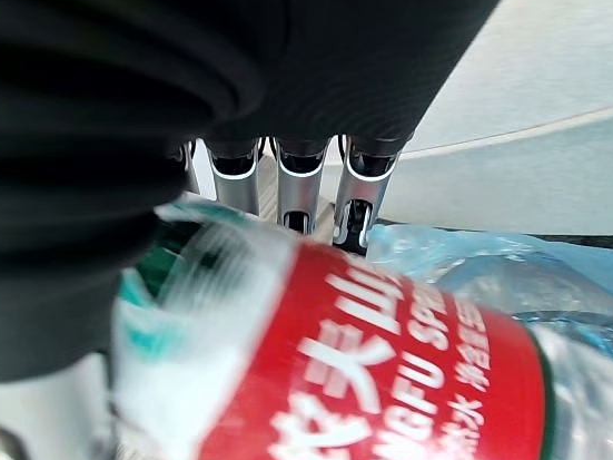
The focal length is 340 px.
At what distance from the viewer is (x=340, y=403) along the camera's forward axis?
6.8 centimetres

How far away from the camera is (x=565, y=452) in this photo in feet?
0.240

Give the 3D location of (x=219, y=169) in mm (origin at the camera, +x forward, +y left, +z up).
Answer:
(113, 29, 20)

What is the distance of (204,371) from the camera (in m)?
0.067

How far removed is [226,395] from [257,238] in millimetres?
37

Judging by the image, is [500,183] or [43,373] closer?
[43,373]

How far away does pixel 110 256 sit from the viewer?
0.169 feet

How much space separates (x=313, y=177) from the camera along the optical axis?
0.139m

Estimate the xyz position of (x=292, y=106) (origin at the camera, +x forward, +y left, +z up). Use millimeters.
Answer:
(68, 3, 24)

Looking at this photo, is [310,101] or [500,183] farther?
[500,183]

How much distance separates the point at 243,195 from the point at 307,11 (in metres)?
0.081

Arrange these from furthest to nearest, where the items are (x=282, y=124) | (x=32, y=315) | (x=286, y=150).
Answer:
(x=286, y=150) > (x=282, y=124) > (x=32, y=315)

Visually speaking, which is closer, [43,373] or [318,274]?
[43,373]

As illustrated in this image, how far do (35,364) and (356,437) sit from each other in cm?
6.2

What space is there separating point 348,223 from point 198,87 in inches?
3.77

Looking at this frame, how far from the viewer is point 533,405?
0.255 feet

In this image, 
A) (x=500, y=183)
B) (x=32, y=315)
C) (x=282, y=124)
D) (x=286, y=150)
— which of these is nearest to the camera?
(x=32, y=315)

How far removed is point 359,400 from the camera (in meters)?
0.070

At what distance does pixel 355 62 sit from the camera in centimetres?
5.9

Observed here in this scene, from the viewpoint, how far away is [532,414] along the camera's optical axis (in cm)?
7.6

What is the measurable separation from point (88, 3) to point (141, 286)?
53 mm

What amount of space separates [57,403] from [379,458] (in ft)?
0.208

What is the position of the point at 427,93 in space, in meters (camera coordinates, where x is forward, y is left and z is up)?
(0.073, -0.024, 0.027)
